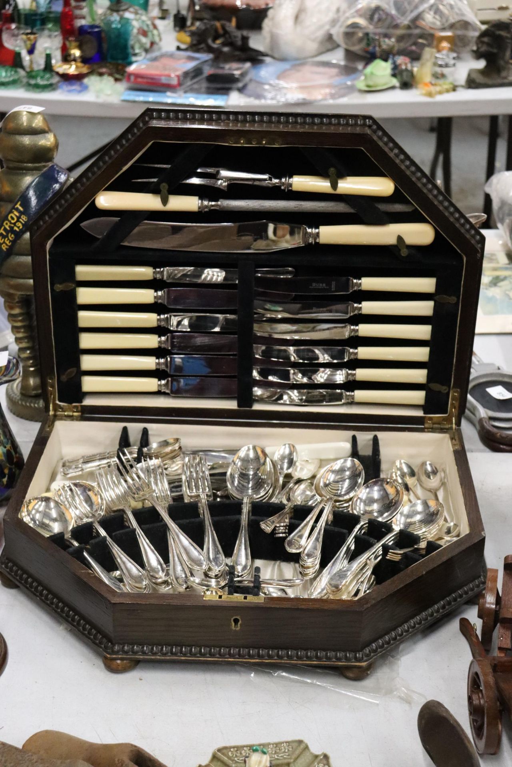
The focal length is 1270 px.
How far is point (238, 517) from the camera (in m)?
1.211
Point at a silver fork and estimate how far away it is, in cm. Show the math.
Location: (161, 501)
Endpoints: (124, 452), (203, 568)
Size in pixels = sqrt((203 - 124)**2 + (568 - 452)**2) = 140 px
Physical size ~ 14.0 cm
Distance = focal length * physical size / size in pixels = 1270 * 14.0 / 140 = 127.0 cm
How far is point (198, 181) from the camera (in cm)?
128.0
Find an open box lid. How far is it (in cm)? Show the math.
Location: (264, 142)
Endpoints: (34, 246), (479, 268)
Size in pixels = sqrt((479 - 34)**2 + (268 - 246)**2) = 446 px
Physical size ~ 44.9 cm
Distance = focal length * physical size / size in pixels = 1270 * 44.9 / 446 = 127.9 cm
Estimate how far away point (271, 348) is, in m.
1.350
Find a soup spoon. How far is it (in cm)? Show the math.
Location: (249, 489)
Endpoints: (239, 577), (255, 445)
Size in pixels = sqrt((255 - 239)**2 + (577 - 445)**2) = 133 px
Physical size ~ 13.4 cm
Distance = focal length * physical size / size in pixels = 1270 * 13.4 / 133 = 128.0 cm
